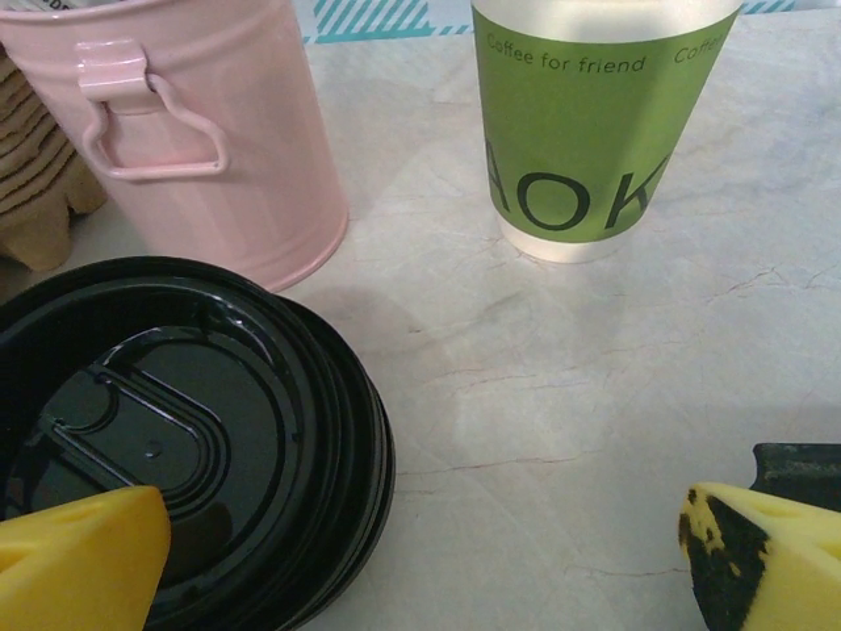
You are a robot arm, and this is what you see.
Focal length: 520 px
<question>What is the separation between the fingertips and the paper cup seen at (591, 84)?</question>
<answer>12.2 cm from the fingertips.</answer>
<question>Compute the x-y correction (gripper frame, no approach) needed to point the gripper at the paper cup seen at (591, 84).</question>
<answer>It's 4.8 cm to the right and 6.7 cm up.</answer>
